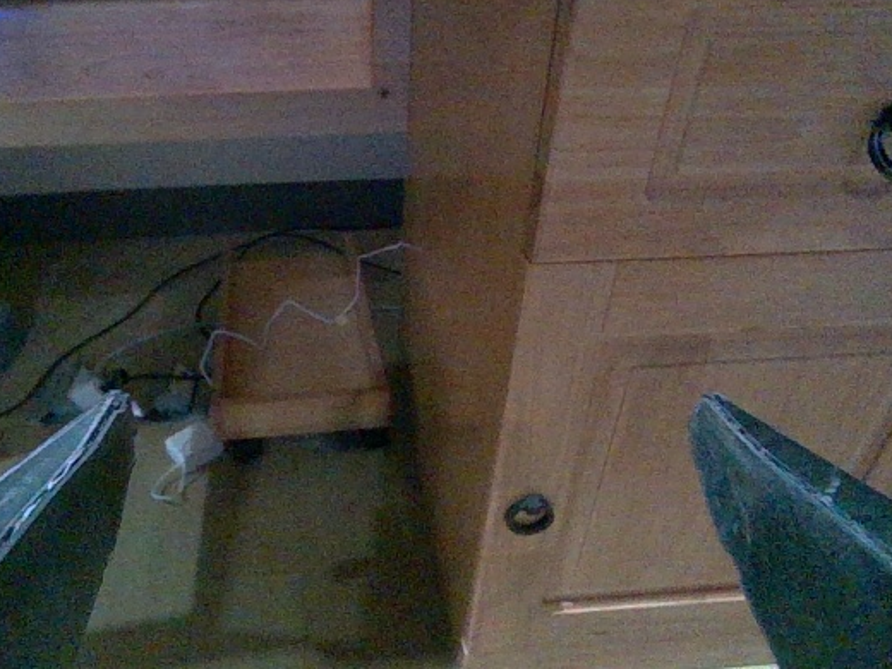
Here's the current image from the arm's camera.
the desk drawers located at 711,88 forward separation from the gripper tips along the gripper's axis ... 30cm
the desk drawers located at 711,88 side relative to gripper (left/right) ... right
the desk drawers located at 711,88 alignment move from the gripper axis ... 19cm to the right, 3cm down
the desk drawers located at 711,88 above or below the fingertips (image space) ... above
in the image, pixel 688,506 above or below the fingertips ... below
